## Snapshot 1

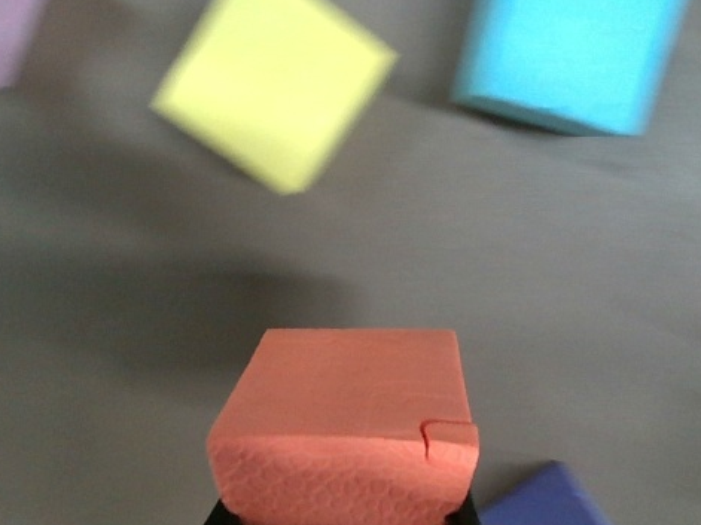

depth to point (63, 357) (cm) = 30.0
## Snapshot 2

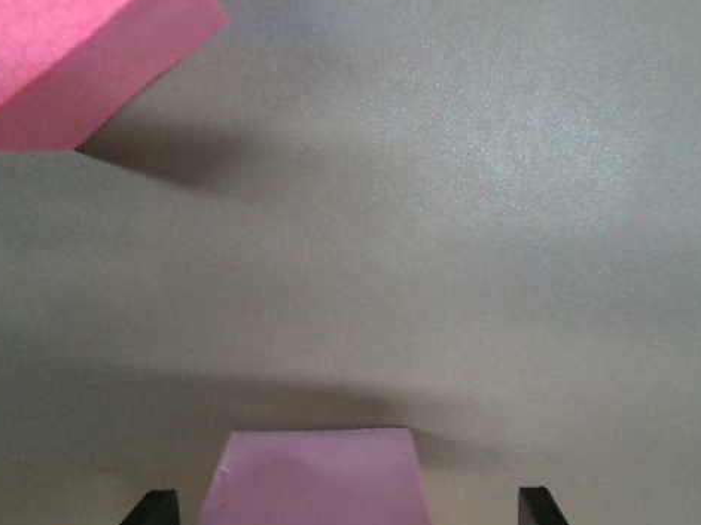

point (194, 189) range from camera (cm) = 17.8
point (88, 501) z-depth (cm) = 19.4
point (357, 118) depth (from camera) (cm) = 17.6
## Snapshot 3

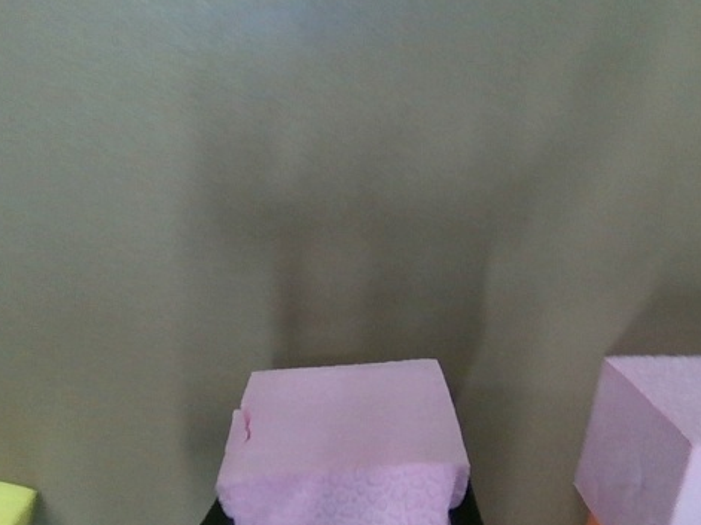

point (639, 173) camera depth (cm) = 20.2
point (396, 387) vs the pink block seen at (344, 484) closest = pink block seen at (344, 484)
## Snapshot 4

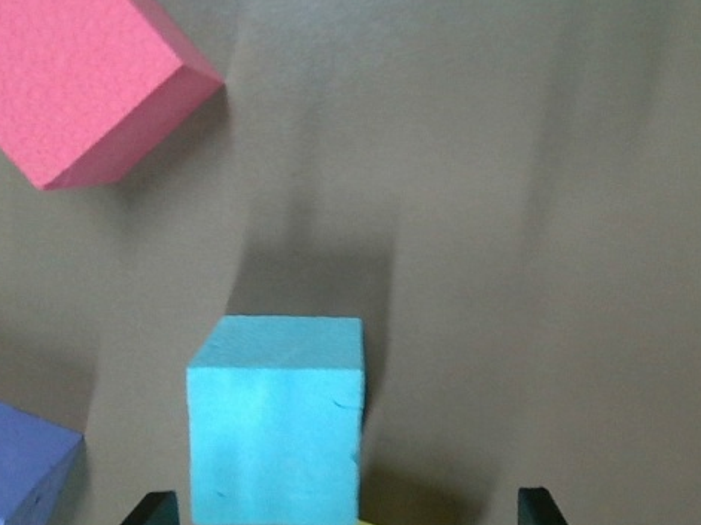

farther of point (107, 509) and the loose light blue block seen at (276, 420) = point (107, 509)
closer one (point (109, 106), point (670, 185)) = point (109, 106)
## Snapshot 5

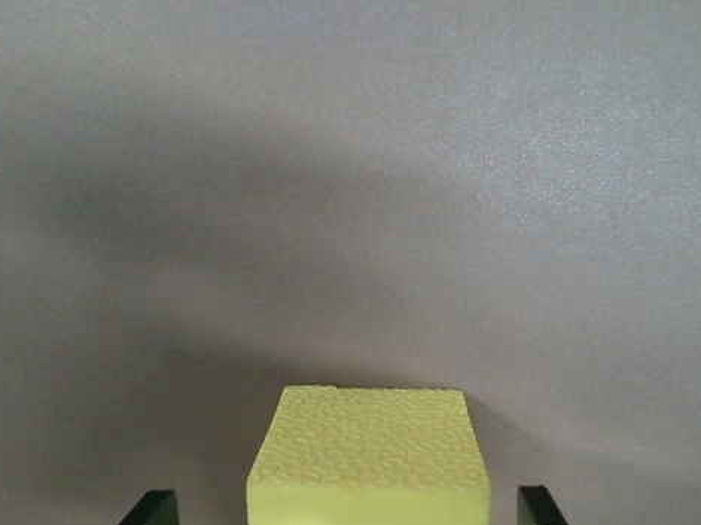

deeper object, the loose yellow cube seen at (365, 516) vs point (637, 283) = point (637, 283)
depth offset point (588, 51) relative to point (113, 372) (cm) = -2.6
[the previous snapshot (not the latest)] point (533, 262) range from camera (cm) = 24.1
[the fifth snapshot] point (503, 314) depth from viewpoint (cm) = 18.6
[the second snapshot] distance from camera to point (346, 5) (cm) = 17.0
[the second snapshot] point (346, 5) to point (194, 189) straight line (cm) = 7.0
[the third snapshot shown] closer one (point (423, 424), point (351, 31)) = point (423, 424)
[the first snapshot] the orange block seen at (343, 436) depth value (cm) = 11.9
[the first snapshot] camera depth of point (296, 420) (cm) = 12.7
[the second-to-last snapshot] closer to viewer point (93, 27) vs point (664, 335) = point (93, 27)
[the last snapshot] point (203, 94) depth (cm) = 18.0
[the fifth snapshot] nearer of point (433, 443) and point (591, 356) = point (433, 443)
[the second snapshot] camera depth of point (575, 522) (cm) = 20.6
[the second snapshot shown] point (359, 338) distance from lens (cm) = 18.9
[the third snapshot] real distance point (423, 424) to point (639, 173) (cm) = 12.8
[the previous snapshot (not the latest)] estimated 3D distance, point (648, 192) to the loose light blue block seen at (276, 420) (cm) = 17.5
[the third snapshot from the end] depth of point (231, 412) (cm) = 21.8
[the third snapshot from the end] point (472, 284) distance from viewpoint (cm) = 21.0
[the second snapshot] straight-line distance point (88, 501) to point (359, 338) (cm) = 10.6
